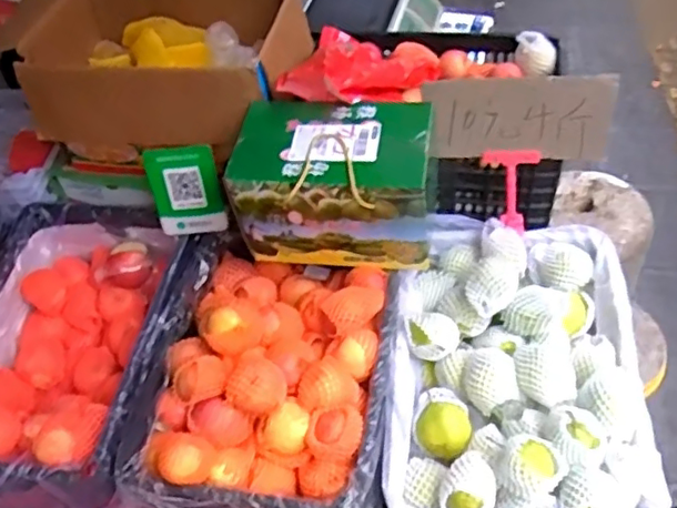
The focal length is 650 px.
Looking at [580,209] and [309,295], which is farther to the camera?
[580,209]

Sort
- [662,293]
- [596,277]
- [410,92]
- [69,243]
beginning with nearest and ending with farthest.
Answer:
[596,277], [410,92], [69,243], [662,293]

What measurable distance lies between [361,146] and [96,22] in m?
0.72

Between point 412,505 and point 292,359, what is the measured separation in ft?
0.89

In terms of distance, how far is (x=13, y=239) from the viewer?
46.98 inches

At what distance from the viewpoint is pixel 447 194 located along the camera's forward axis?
45.47 inches

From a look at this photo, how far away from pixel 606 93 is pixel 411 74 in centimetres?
33.4

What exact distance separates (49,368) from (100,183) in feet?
1.21

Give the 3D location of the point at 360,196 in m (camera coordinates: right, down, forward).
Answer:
(0.030, -0.080, 0.910)

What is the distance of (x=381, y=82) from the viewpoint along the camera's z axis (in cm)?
109.2

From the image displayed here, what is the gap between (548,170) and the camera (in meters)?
1.08

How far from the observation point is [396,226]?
0.96 metres

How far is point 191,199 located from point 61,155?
14.33 inches

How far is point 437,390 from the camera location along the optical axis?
97.4 centimetres

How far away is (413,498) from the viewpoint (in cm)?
86.3

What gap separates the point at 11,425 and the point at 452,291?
2.345ft

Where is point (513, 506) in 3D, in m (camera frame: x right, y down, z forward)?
(0.226, 0.326, 0.840)

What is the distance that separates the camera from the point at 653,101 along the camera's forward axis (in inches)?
94.46

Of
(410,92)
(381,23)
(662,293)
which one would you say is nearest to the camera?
(410,92)

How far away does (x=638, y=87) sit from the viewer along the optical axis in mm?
2491

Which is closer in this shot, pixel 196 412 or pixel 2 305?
pixel 196 412

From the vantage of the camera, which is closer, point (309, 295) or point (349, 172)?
point (349, 172)

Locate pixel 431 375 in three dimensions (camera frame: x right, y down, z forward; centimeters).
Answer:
(14.5, 19.0, 102.0)
